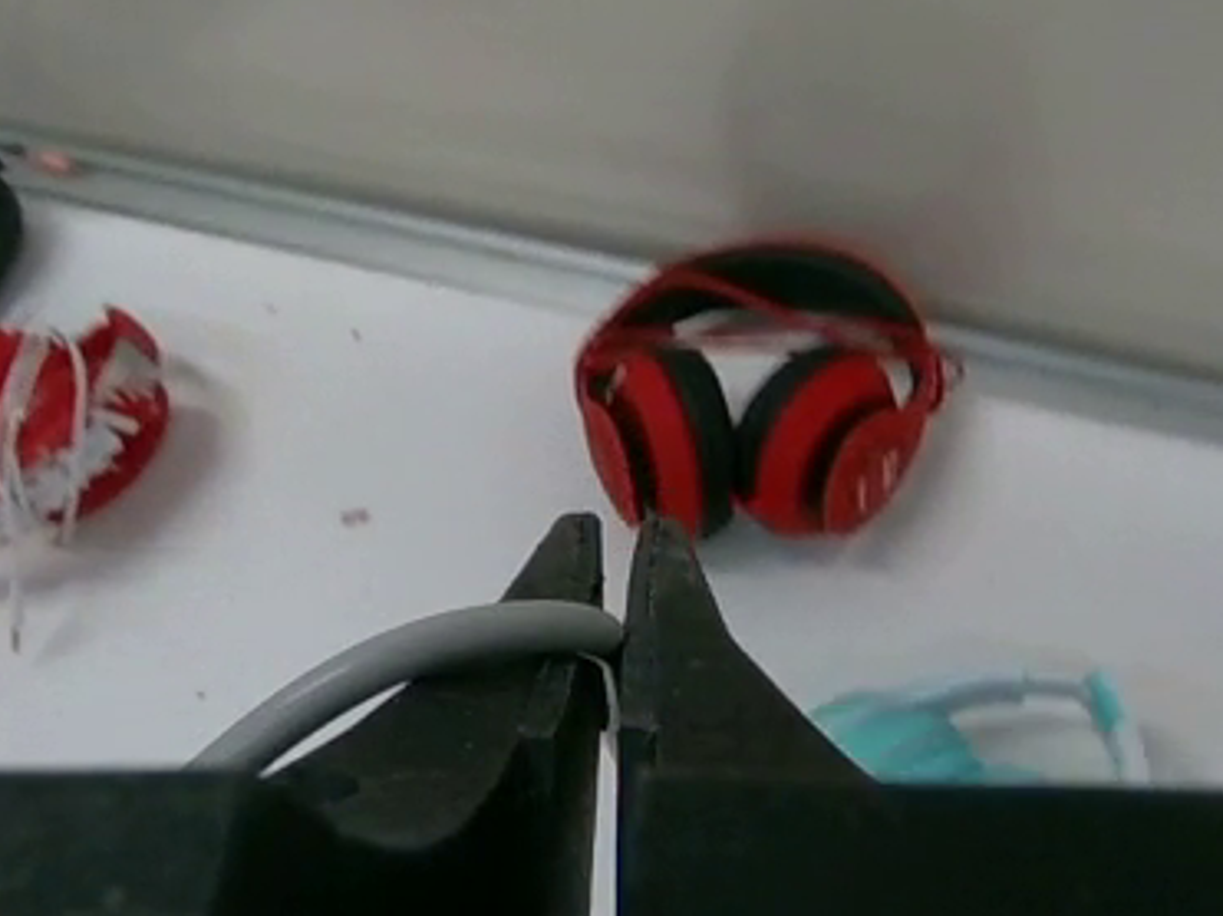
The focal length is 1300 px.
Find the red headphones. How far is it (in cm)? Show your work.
Location: (815, 456)
Edge pixels: (578, 388), (944, 388)
Span in pixels = 944 - 578 = 366 px
True span ≈ 16.7 cm
Depth = focal length * true span / span in pixels = 1300 * 16.7 / 366 = 59.3 cm
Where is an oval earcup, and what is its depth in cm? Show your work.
Location: (822, 390)
Edge pixels: (765, 527), (848, 351)
Span in pixels = sqrt((848 - 765)^2 + (527 - 351)^2) = 195 px
True span ≈ 8.4 cm
Depth = focal length * true span / span in pixels = 1300 * 8.4 / 195 = 56.0 cm
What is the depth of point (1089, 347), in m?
0.648
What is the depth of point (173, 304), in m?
0.740
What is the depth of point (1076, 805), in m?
0.033
